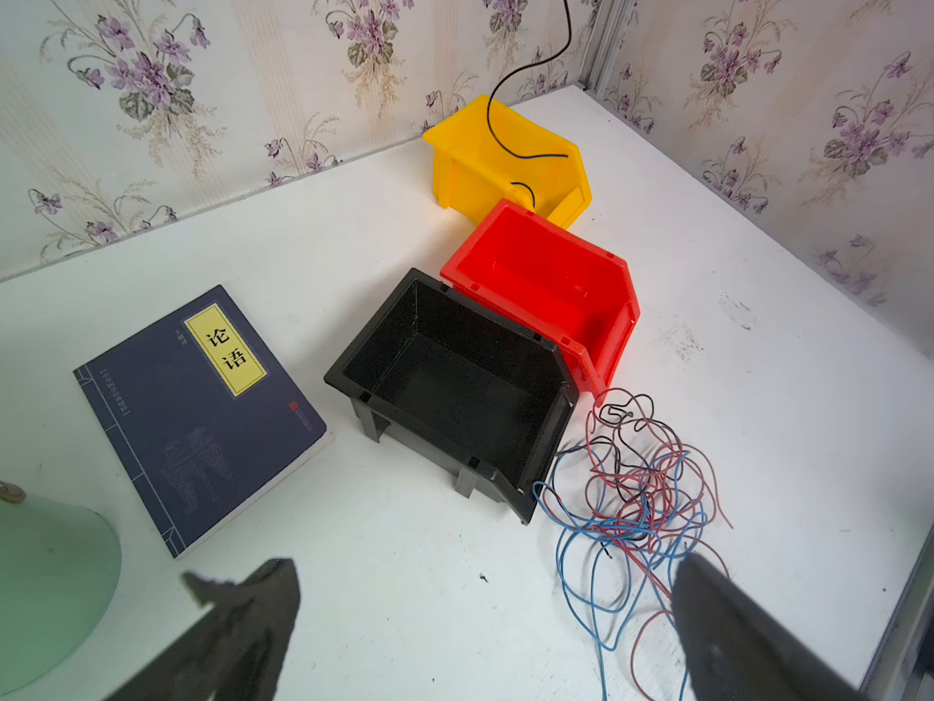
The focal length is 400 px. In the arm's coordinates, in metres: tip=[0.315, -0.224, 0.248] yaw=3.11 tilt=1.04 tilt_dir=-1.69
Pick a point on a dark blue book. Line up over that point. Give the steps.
Dark blue book: pixel (197, 410)
Where the gripper would land: (441, 603)
Offset right in the image ≈ -0.206 m
Offset up in the image ≈ 0.127 m
Image right, in the arm's axes = (cos(yaw), sin(yaw)) = (cos(3.11), sin(3.11)) = (-1.000, 0.032)
Image up, in the arm's axes = (-sin(yaw), cos(yaw)) = (-0.032, -1.000)
Move = offset right * image right + offset up * image up = -0.206 * (-1.000, 0.032) + 0.127 * (-0.032, -1.000) = (0.202, -0.134) m
New position = tip + move = (0.315, -0.224) + (0.202, -0.134) = (0.517, -0.358) m
Length of the move = sqrt(0.202^2 + (-0.134)^2) = 0.242 m
Lined up to begin with (within 0.02 m)? 0.242 >= 0.02, so no
